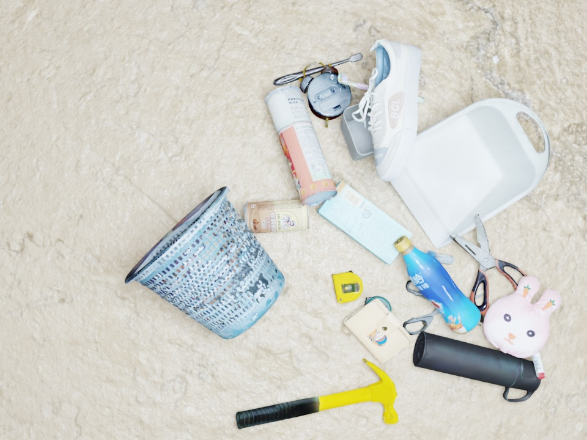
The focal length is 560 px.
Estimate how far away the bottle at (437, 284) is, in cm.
105.0
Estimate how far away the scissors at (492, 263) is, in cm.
109.5
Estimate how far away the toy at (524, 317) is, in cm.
107.9
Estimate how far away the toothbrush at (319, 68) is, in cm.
108.5
